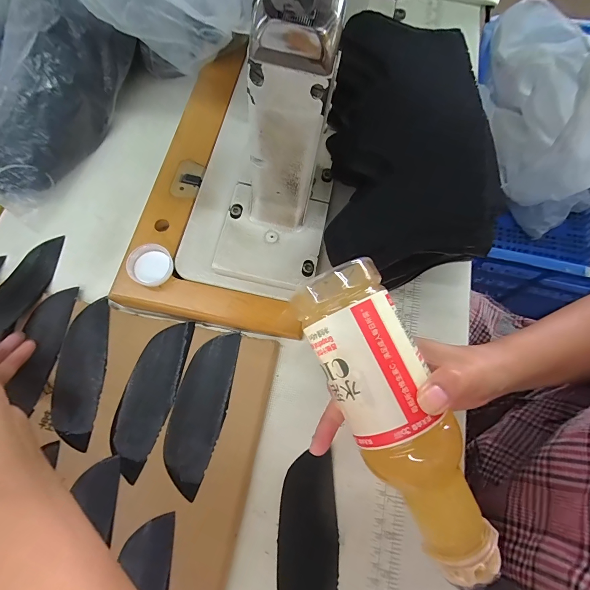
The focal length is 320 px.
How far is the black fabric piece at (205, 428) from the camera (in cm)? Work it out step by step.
Edge pixels: (231, 332), (183, 497)
Physical size ≈ 15.3 cm
Apparent size = √((231 − 183)² + (497 − 332)²) = 172 px
Distance = focal length × physical size / apparent size = 320 × 15.3 / 172 = 28.5 cm
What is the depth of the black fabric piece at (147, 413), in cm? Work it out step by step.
Edge pixels: (192, 322), (127, 482)
Physical size ≈ 15.7 cm
Apparent size = √((192 − 127)² + (482 − 322)²) = 173 px
Distance = focal length × physical size / apparent size = 320 × 15.7 / 173 = 29.0 cm
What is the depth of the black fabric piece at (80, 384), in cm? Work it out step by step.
Edge pixels: (102, 297), (73, 448)
Physical size ≈ 14.5 cm
Apparent size = √((102 − 73)² + (448 − 297)²) = 154 px
Distance = focal length × physical size / apparent size = 320 × 14.5 / 154 = 30.1 cm
